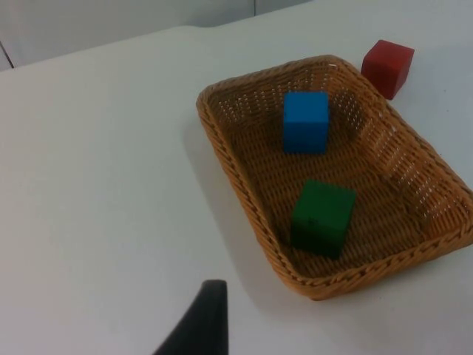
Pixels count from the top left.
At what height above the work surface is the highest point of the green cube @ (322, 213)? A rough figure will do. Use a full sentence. The top of the green cube @ (322, 213) is 6 cm above the work surface.
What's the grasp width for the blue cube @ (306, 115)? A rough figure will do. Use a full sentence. The estimated width of the blue cube @ (306, 115) is 5 cm.
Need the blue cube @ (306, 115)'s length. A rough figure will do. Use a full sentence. The physical length of the blue cube @ (306, 115) comes to roughly 7 cm.
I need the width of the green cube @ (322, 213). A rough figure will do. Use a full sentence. In reality, the green cube @ (322, 213) is 5 cm wide.
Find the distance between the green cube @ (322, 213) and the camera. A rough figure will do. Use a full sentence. The distance between the camera and the green cube @ (322, 213) comes out to 41 cm.
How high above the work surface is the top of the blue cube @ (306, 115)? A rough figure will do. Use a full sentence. Measured up from the work surface, the highest point of the blue cube @ (306, 115) is at 6 cm.
